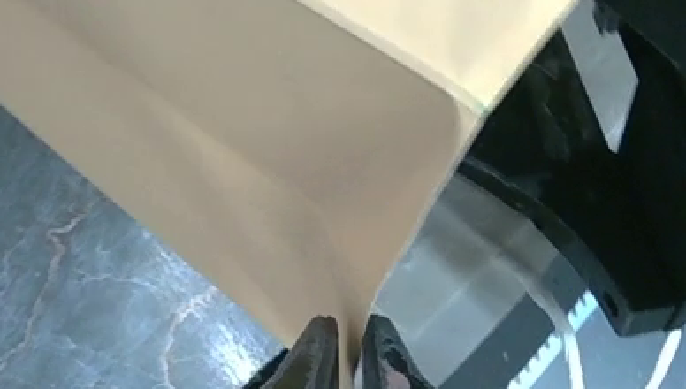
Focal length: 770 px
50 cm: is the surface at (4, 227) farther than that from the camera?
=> No.
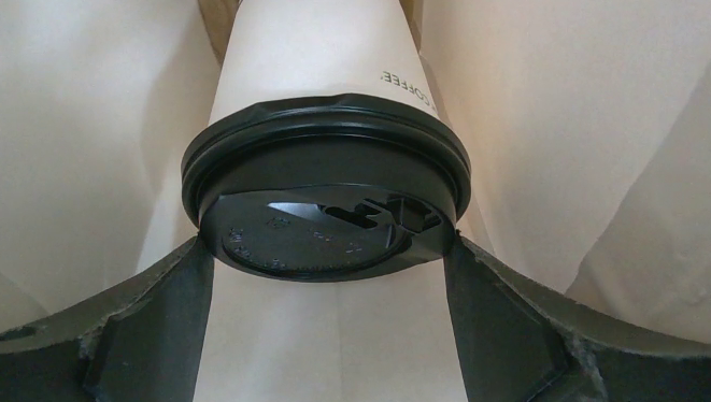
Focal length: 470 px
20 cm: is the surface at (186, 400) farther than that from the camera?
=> No.
